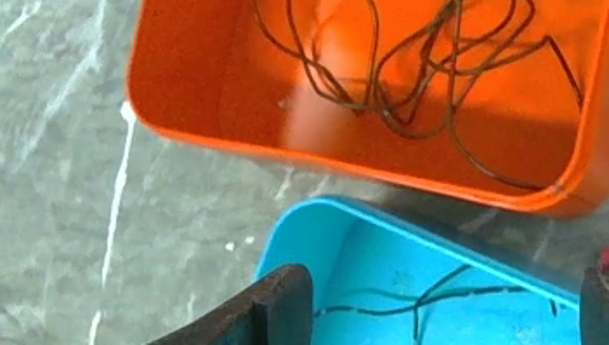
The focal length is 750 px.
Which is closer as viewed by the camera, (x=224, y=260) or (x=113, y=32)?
(x=224, y=260)

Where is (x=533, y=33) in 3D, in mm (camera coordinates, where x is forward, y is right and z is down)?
(283, 89, -54)

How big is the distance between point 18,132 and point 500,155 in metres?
0.26

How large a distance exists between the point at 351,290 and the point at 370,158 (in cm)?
5.5

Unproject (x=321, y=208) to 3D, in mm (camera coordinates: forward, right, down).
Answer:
(277, 7, 13)

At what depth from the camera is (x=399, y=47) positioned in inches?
12.19

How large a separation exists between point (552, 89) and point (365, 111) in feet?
0.27

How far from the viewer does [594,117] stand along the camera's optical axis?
8.58 inches

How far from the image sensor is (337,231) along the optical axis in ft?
1.00

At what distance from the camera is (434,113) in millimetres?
302

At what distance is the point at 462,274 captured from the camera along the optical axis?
0.944 ft

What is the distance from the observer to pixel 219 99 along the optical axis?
35.7cm

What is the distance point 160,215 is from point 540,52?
7.62 inches

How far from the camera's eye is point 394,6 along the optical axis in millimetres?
318

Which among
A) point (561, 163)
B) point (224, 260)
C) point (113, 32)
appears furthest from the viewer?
point (113, 32)

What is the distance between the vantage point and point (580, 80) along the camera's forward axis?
0.27 m

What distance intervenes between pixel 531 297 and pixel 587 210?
1.54 inches

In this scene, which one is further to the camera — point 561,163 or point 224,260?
point 224,260

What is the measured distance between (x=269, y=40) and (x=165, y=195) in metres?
0.09

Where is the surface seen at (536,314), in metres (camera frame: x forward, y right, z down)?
(0.270, 0.086, 0.053)

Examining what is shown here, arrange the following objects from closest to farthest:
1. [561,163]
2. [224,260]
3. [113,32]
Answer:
[561,163]
[224,260]
[113,32]

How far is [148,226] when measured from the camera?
37.7 centimetres
